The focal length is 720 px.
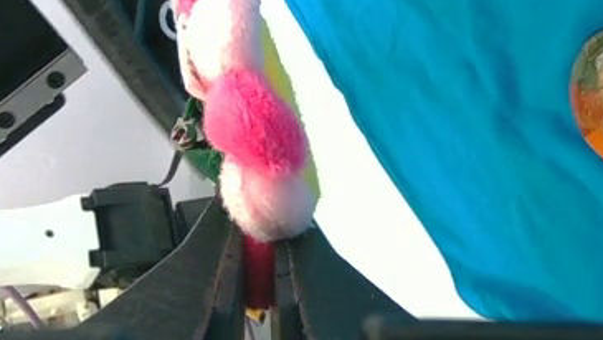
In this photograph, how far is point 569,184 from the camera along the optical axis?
0.820 feet

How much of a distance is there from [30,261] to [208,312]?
0.51 m

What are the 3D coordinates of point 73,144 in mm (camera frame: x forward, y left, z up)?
(871, 281, 32)

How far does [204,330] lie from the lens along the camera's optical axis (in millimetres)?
77

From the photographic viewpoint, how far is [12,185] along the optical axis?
2.850 ft

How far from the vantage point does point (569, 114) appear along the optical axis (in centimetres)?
24.2

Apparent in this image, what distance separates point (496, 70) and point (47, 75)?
16.6 centimetres

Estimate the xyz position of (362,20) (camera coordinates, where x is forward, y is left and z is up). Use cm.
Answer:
(38.4, -3.3, 8.1)

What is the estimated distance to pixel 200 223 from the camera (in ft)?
0.39

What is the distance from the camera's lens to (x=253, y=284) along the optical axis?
0.11 metres

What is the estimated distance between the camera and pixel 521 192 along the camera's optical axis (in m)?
0.28

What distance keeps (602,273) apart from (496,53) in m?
0.09

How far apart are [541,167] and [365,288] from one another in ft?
0.61

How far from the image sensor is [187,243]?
10.8 centimetres

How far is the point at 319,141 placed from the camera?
47.4 cm

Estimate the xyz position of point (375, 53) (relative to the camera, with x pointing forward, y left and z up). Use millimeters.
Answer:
(376, -39, 62)

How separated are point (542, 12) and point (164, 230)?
1.396ft

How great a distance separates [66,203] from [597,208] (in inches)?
17.46
